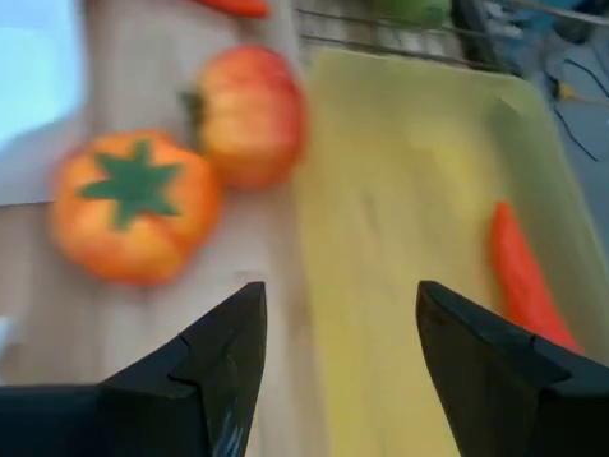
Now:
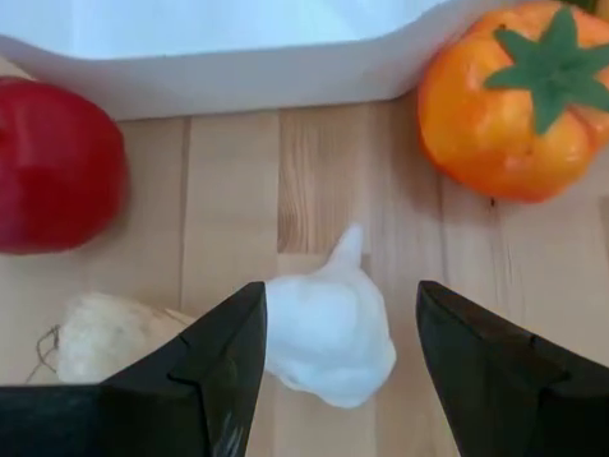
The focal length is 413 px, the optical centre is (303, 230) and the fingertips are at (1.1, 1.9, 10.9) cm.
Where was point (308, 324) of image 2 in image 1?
out of view
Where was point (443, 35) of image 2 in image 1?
[60, 154]
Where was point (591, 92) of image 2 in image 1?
[154, 200]
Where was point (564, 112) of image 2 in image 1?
[139, 216]
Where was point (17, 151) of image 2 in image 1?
out of view
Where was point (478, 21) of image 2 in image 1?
[87, 144]
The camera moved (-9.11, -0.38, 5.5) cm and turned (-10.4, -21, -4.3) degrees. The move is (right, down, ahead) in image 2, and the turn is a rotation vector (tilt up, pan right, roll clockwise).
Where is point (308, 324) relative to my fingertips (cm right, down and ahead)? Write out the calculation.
Match in image 1: out of view, so can't triangulate
Depth by eye ≈ 14.1 cm
Right of the camera = (x - centre x) · depth / focal length = (308 - 303) · 14.1 / 413 = 0.2 cm
Down from the camera = (y - centre y) · depth / focal length = (324 - 230) · 14.1 / 413 = 3.2 cm
Offset = (right, down, depth) - fingertips = (0.2, 3.2, 14.1) - (1.1, 1.9, 10.9) = (-0.9, 1.3, 3.2) cm
Would the fingertips close on that exact spot? no
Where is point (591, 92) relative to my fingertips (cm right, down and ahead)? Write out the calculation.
Match in image 1: (154, 200)
Lens distortion: small
Corrected for the turn = (154, 200) rotated by (10.4, 21, 4.3) degrees = (315, 121)
Disparity in x = 315 - 591 = -276 px
Pixels from centre = 315 - 303 = 12 px
Depth = (focal length · move right - pixels from centre · move ahead) / disparity = (413 · (-9.11) - 12 · 5.5) / (-276) = (-3762.43 - 66) / (-276) = -3828.43 / (-276) = 13.9 cm
Right of the camera = (x - centre x) · depth / focal length = (591 - 303) · 13.9 / 413 = 9.7 cm
Down from the camera = (y - centre y) · depth / focal length = (92 - 230) · 13.9 / 413 = -4.6 cm
Offset = (right, down, depth) - fingertips = (9.7, -4.6, 13.9) - (1.1, 1.9, 10.9) = (8.6, -6.5, 3.0) cm
Would the fingertips close on that exact spot? no
